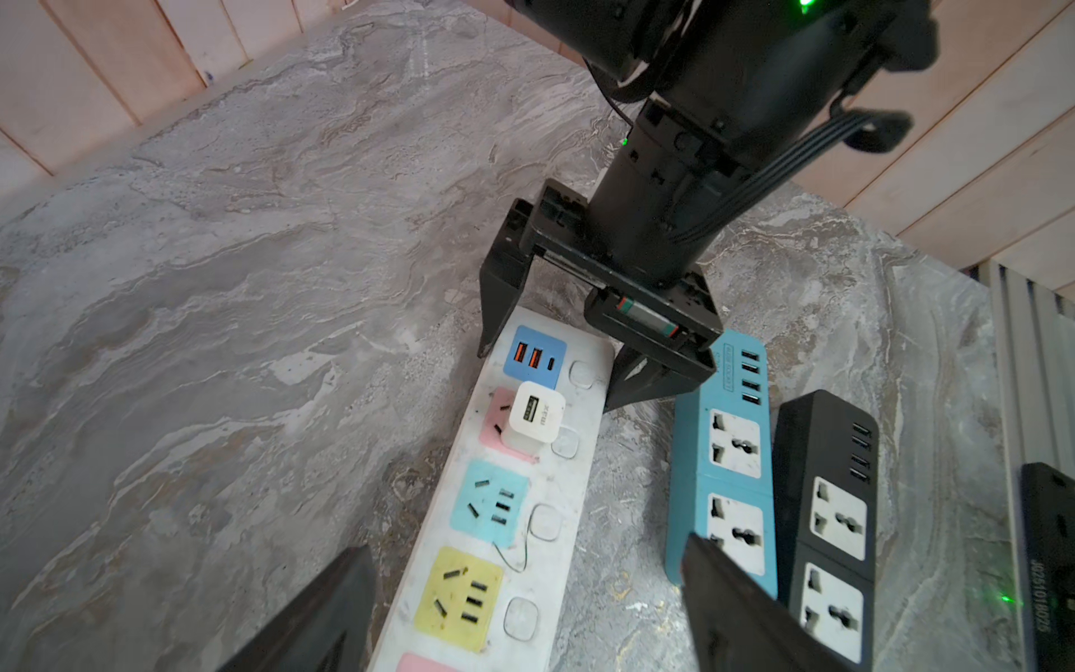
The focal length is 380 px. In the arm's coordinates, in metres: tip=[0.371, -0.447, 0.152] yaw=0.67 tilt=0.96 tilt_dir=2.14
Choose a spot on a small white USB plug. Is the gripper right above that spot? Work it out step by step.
Small white USB plug: pixel (536, 423)
Going straight down, the gripper lands at: (498, 555)
Error right in the image ≈ 0.016 m
Error up in the image ≈ 0.055 m
Image right, in the arm's axes = (cos(yaw), sin(yaw)) = (cos(0.67), sin(0.67)) = (0.784, 0.621)
Image up, in the arm's axes = (-sin(yaw), cos(yaw)) = (-0.621, 0.784)
Move = error right · image right + error up · image up = 0.016 · (0.784, 0.621) + 0.055 · (-0.621, 0.784) = (-0.022, 0.053) m
Target = tip + move = (0.371, -0.447) + (-0.022, 0.053) = (0.349, -0.394) m
Length of the move = √((-0.022)² + 0.053²) = 0.057 m
Lined up (within 0.02 m)? 0.057 ≥ 0.02, so no
